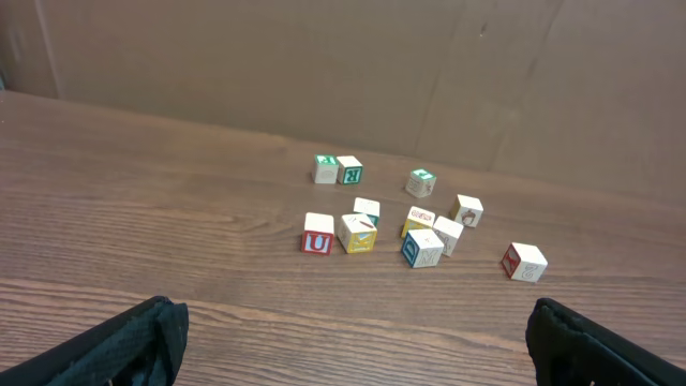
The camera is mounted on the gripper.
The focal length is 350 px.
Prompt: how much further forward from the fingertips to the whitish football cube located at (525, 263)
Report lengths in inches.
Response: 9.1 inches

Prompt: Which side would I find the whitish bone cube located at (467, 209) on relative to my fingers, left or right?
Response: Right

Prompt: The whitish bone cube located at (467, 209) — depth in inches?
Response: 17.6 inches

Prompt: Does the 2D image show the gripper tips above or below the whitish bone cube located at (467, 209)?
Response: Below

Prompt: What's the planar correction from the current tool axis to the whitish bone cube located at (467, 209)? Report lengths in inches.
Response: Right: 6.2 inches, then down: 5.6 inches

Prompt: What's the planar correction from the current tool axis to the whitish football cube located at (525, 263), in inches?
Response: Right: 7.7 inches, then down: 6.2 inches

